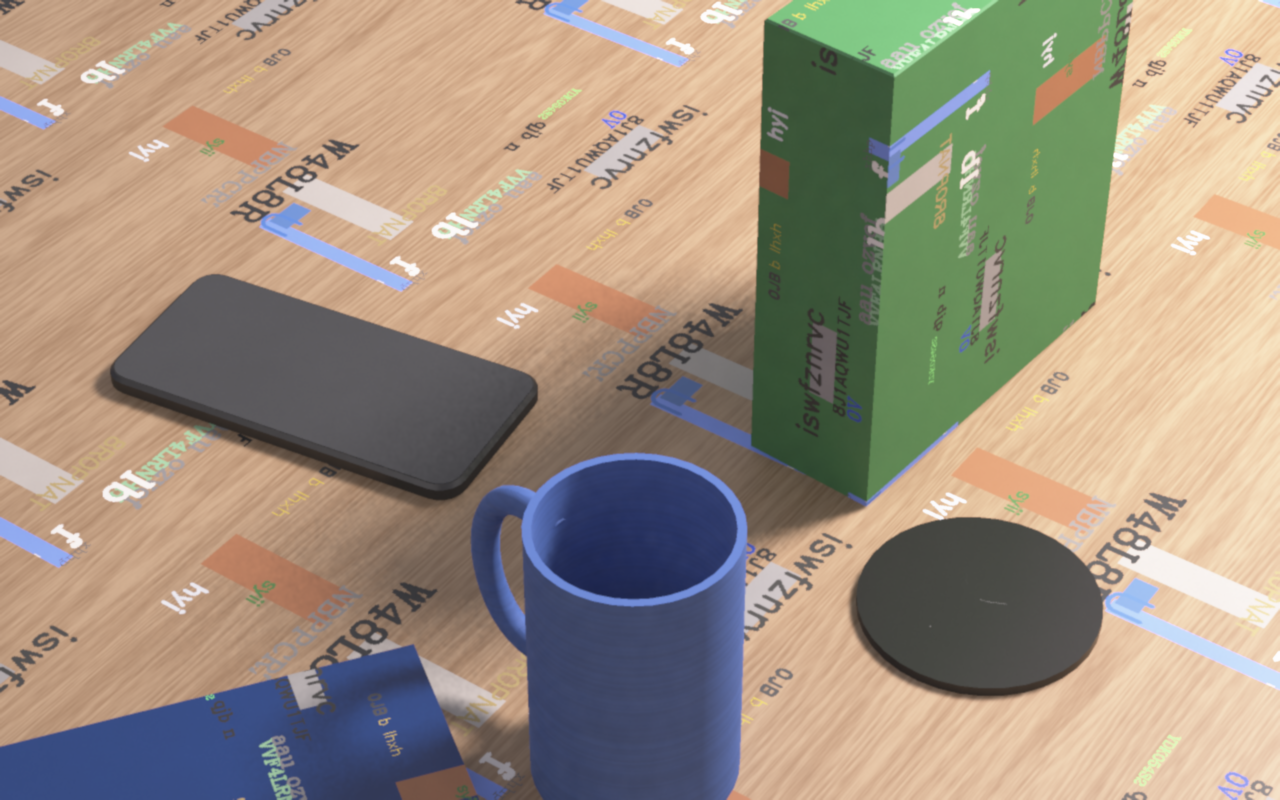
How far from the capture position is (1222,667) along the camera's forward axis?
1.048 meters

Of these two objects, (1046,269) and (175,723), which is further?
(1046,269)

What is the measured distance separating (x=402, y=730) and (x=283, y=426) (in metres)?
0.173

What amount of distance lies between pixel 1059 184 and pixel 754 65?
248 millimetres

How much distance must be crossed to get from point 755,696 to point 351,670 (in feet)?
0.464

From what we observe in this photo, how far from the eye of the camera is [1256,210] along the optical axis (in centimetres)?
125.5

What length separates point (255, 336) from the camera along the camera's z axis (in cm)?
117.8

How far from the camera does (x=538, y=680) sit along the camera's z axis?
964 mm

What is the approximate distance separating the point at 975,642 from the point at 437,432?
0.225 meters

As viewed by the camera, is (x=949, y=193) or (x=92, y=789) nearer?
(x=92, y=789)

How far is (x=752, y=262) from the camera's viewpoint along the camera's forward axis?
1.228 meters

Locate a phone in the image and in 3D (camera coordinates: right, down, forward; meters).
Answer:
[327,385], at (-0.122, -0.006, 1.155)

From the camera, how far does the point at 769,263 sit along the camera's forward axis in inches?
42.39

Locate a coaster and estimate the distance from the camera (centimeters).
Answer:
[979, 606], 106.6 centimeters

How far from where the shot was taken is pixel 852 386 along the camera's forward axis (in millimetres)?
1082

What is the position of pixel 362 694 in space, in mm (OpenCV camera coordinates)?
(-96, 102, 1021)

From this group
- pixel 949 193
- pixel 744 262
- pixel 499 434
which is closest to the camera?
pixel 949 193

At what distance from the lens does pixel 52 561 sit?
1091 mm

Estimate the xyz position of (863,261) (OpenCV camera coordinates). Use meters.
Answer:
(0.079, -0.049, 1.043)
